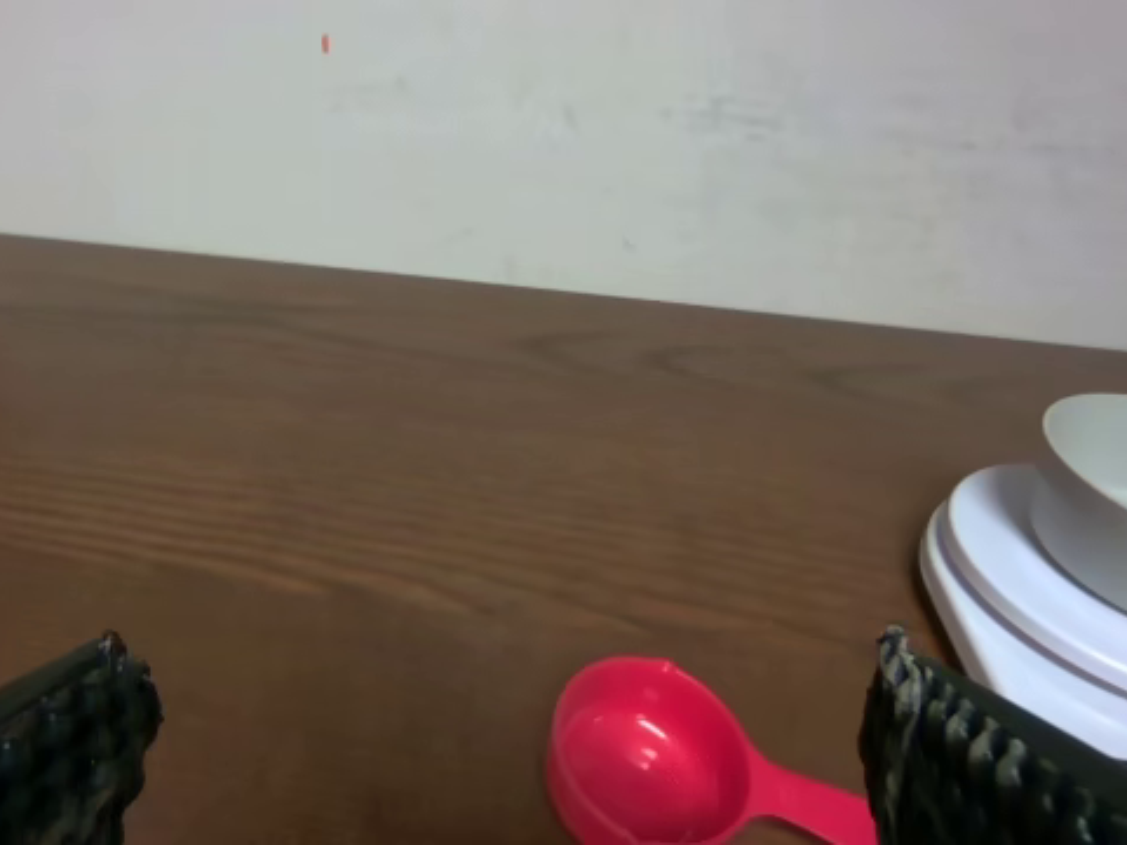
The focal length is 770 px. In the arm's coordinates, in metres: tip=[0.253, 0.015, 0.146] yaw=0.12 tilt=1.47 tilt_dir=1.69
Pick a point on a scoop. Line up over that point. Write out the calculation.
Scoop: at (663, 778)
Going straight down, the gripper lands: below the picture
Error right in the picture ≈ 0.059 m
Error up in the picture ≈ 0.088 m
Picture right, in the arm's axes = (cos(yaw), sin(yaw)) = (cos(0.12), sin(0.12)) = (0.993, 0.120)
Picture up, in the arm's axes = (-sin(yaw), cos(yaw)) = (-0.120, 0.993)
Move = error right · picture right + error up · picture up = 0.059 · (0.993, 0.120) + 0.088 · (-0.120, 0.993) = (0.048, 0.094) m
Target = tip + move = (0.253, 0.015) + (0.048, 0.094) = (0.301, 0.109) m
Length of the move = √(0.048² + 0.094²) = 0.106 m
Lined up before moving (within 0.02 m)? 0.106 ≥ 0.02, so no
